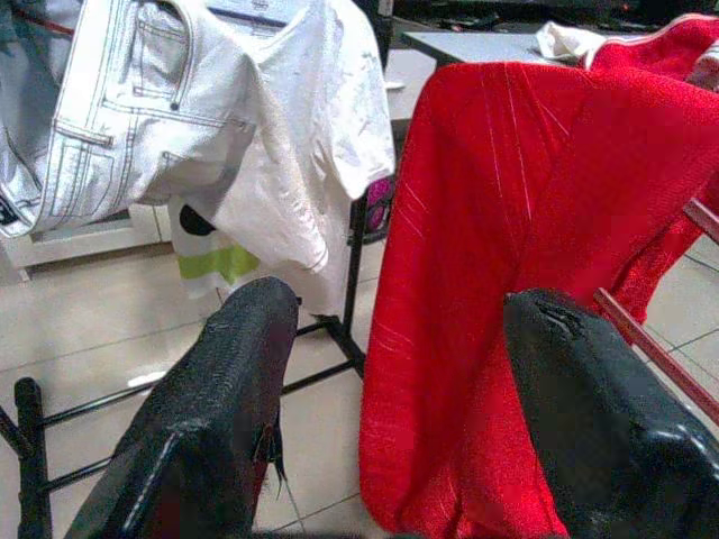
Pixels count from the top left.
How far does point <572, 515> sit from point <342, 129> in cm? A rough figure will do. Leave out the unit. 54
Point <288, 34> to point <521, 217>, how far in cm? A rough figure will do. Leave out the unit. 43
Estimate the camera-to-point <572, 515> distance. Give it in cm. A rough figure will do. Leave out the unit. 7
